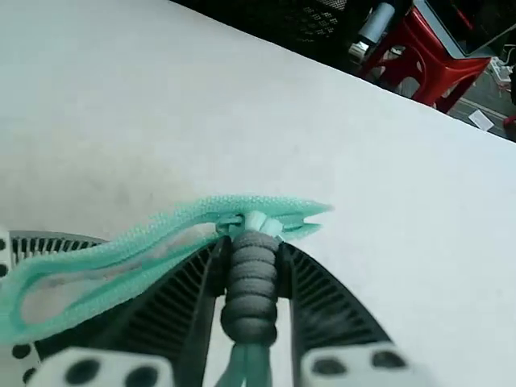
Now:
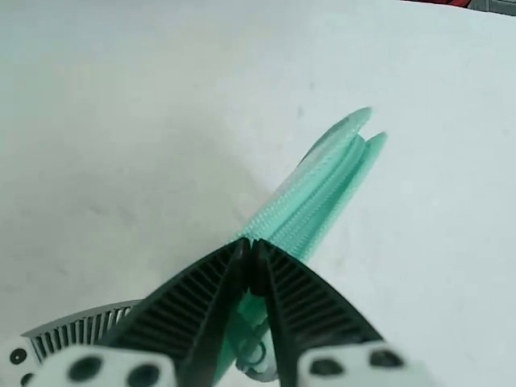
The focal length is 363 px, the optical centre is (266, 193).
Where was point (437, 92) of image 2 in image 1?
[408, 179]
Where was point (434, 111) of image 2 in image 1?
[404, 193]
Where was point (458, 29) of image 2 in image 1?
[427, 139]
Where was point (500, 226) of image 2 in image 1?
[449, 298]
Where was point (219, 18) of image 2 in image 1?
[250, 81]
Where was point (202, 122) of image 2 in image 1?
[218, 152]
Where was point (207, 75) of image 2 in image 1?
[231, 118]
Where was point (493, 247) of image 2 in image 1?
[443, 316]
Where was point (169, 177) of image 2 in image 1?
[178, 188]
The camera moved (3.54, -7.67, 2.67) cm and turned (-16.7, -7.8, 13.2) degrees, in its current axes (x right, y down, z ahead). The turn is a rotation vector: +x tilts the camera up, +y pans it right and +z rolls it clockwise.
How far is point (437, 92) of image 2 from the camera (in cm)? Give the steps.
In image 1: (408, 179)
Lens distortion: small
Without the rotation = (408, 179) rotated by (16.7, 7.8, -13.2) degrees = (460, 20)
Parallax in y = 20 − 92 = -72 px
Pixels from centre = 20 − 193 = -173 px
Depth = (focal length × move down − pixels from centre × move ahead) / parallax = (363 × (-7.67) − (-173) × 2.67) / (-72) = (-2784.21 − (-461.91)) / (-72) = -2322.3 / (-72) = 32.3 cm
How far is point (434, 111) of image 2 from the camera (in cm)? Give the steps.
In image 1: (404, 193)
Lens distortion: small
Without the rotation = (404, 193) rotated by (16.7, 7.8, -13.2) degrees = (457, 38)
Parallax in y = 38 − 111 = -73 px
Pixels from centre = 38 − 193 = -155 px
Depth = (focal length × move down − pixels from centre × move ahead) / parallax = (363 × (-7.67) − (-155) × 2.67) / (-73) = (-2784.21 − (-413.85)) / (-73) = -2370.36 / (-73) = 32.5 cm
